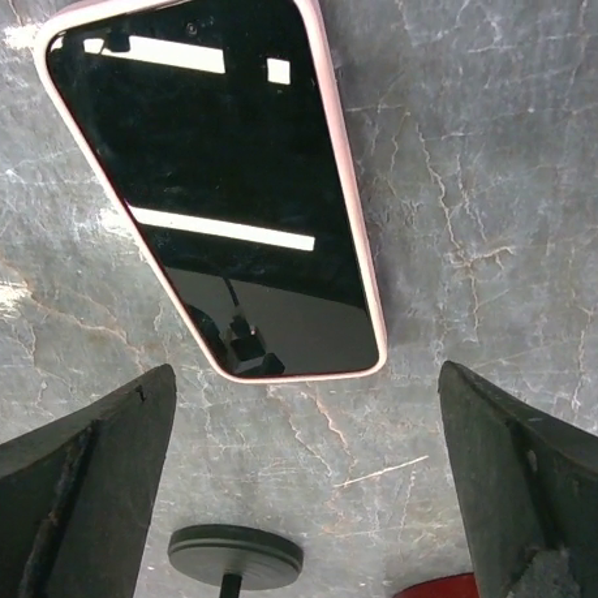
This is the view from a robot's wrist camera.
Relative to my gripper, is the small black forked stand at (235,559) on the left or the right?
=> left
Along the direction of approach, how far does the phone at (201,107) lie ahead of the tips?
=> 0.049 m
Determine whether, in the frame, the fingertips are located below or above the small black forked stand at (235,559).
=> above
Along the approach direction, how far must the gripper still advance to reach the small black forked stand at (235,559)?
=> 0.023 m
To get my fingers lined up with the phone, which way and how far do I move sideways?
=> left 0.028 m
